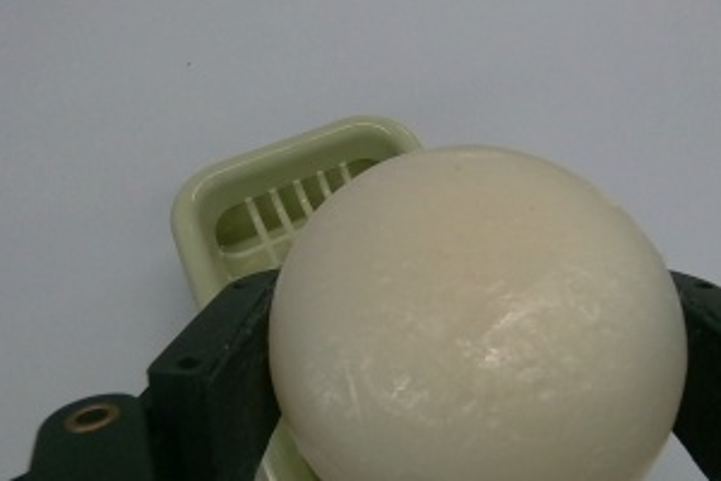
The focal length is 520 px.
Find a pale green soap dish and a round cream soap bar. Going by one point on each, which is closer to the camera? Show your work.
Pale green soap dish: pixel (248, 203), depth ~ 17.7 cm
Round cream soap bar: pixel (477, 325), depth ~ 6.9 cm
Depths: 6.9 < 17.7
Closer to the camera: round cream soap bar
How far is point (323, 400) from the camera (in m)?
0.071
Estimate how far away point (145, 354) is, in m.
0.173
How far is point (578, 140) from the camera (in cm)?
22.1
